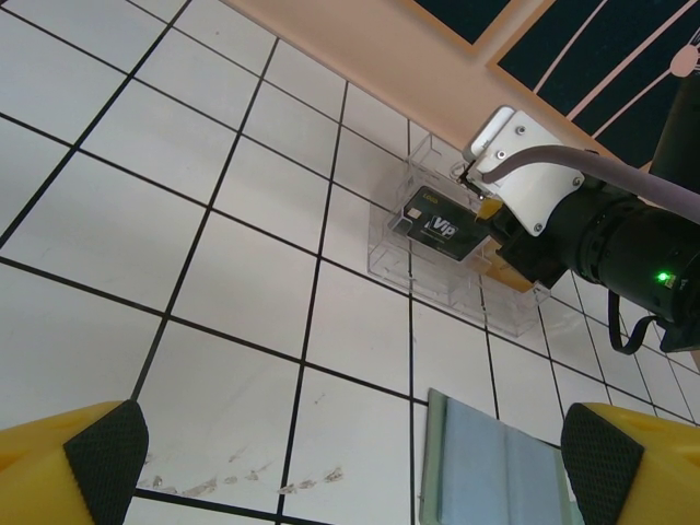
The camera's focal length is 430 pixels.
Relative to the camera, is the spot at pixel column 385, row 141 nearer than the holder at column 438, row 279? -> nope
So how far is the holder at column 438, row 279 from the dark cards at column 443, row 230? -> 62 millimetres
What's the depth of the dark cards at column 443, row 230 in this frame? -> 403 millimetres
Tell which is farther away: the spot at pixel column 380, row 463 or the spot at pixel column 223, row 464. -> the spot at pixel column 380, row 463
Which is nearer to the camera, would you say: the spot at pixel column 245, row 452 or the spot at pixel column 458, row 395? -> the spot at pixel column 245, row 452
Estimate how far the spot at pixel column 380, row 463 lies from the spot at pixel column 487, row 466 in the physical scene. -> 101 millimetres
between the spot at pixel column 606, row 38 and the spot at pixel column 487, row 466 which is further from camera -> the spot at pixel column 606, row 38
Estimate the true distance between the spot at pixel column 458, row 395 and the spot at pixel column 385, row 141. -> 311 millimetres
